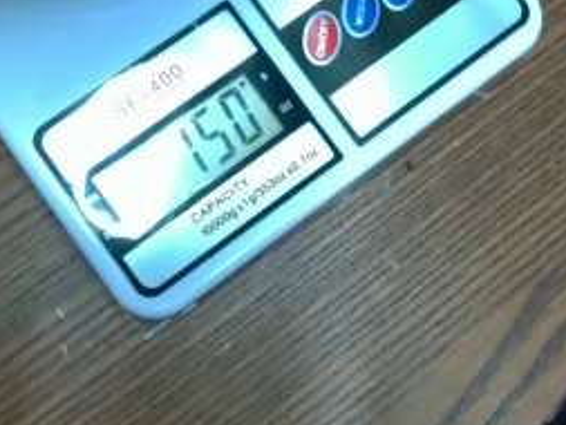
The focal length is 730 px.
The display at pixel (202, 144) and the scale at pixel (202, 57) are 1 inch apart.
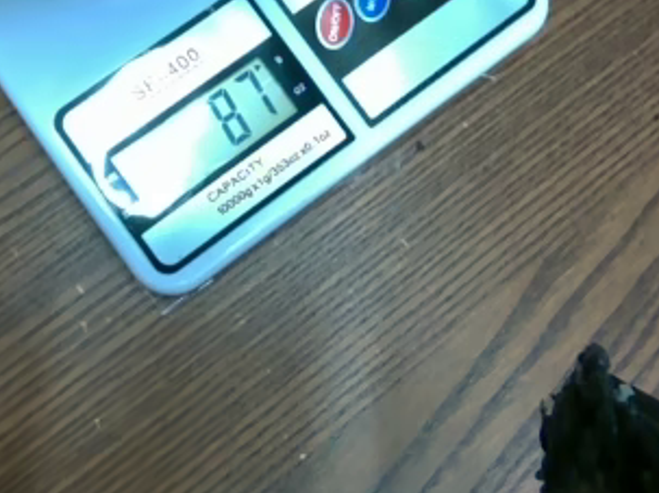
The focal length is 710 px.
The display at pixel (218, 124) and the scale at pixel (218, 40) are 1 inch apart.
